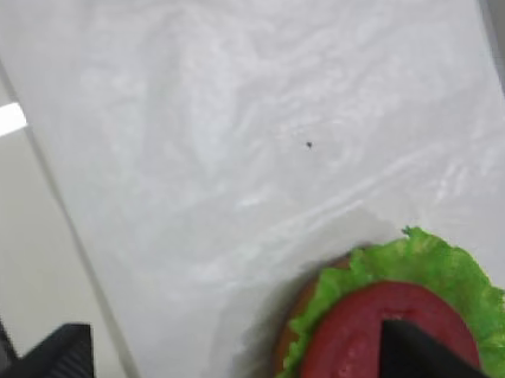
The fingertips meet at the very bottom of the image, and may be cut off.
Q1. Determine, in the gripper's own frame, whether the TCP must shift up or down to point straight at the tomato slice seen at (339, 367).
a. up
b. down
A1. b. down

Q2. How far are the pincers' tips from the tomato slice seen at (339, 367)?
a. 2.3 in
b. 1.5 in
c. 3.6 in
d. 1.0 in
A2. c. 3.6 in

